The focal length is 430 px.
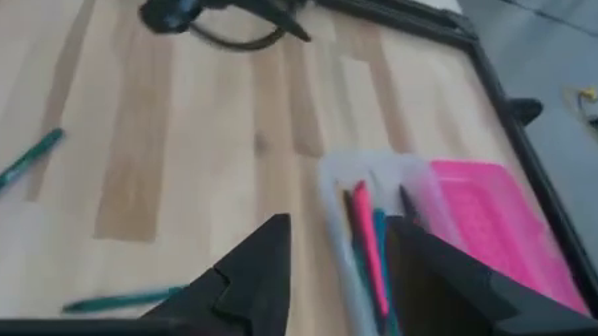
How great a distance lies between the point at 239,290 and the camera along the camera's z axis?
67mm

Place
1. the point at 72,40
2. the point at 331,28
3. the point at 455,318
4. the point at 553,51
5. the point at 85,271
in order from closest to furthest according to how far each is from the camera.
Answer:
the point at 455,318 → the point at 85,271 → the point at 72,40 → the point at 331,28 → the point at 553,51

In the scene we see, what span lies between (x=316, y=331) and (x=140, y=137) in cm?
23.2

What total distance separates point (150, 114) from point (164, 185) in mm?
79

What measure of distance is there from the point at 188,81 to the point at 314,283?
9.69 inches

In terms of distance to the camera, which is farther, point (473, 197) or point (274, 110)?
point (473, 197)

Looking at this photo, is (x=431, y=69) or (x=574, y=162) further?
(x=574, y=162)

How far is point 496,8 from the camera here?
336.0 cm

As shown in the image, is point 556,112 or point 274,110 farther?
point 556,112

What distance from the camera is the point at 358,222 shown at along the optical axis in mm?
424

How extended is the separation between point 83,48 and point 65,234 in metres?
0.203

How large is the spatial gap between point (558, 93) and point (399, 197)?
9.932 ft

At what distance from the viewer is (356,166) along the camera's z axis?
0.471 metres

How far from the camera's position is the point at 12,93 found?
36.9 cm

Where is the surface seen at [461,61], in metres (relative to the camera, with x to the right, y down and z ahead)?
(0.277, -0.181, 0.728)

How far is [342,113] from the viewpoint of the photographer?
52.7cm

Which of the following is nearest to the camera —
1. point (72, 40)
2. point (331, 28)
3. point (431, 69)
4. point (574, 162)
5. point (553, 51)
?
point (72, 40)

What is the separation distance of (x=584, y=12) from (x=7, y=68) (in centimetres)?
498.3

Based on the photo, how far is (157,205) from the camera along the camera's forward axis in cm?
36.6

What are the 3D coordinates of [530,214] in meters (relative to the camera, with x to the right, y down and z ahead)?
(0.276, 0.055, 0.512)

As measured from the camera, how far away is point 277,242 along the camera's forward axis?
0.287 ft

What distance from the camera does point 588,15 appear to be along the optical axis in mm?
4115

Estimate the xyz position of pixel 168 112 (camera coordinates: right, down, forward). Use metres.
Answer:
(-0.129, -0.055, 0.424)
